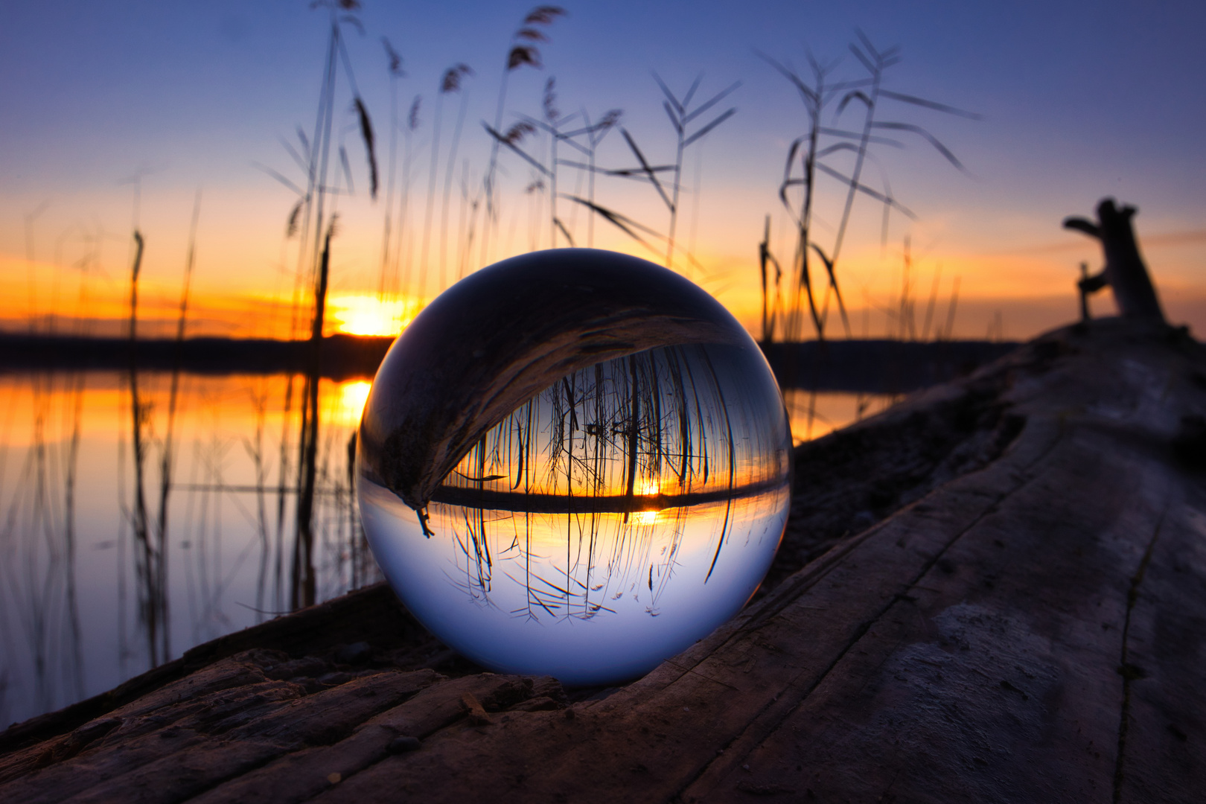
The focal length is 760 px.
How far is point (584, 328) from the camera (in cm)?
14.2
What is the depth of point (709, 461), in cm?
14.0
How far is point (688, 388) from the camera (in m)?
0.140
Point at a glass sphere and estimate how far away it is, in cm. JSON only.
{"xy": [574, 465], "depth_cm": 13.4}
